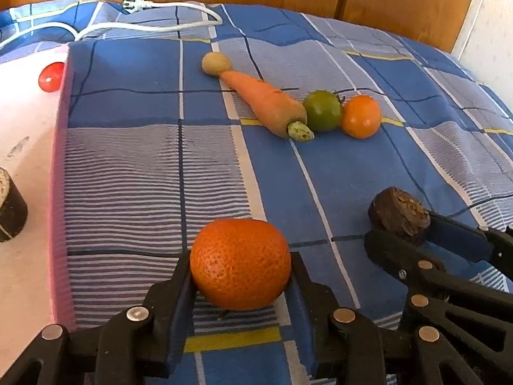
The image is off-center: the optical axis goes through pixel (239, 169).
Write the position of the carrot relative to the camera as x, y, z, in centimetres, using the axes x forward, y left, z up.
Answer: (19.9, -2.1, 5.6)
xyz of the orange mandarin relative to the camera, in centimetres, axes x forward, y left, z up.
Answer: (9.6, -0.1, -2.8)
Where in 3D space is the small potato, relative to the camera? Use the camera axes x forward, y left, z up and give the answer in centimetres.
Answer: (24.8, 2.1, 10.7)
